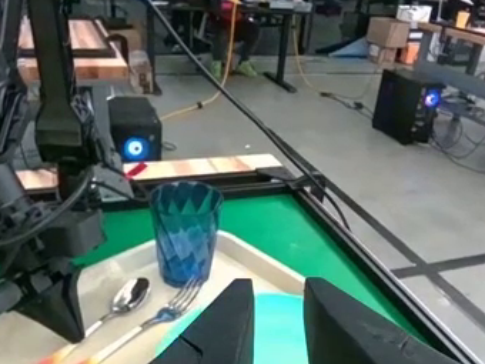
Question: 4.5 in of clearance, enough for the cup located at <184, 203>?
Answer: Yes.

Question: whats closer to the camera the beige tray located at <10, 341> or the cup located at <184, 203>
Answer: The beige tray.

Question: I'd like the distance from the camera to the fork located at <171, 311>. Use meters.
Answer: ~0.550 m.

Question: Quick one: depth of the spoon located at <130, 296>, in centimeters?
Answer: ~56.2 cm.

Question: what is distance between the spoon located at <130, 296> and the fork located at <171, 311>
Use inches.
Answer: ~2.2 in.

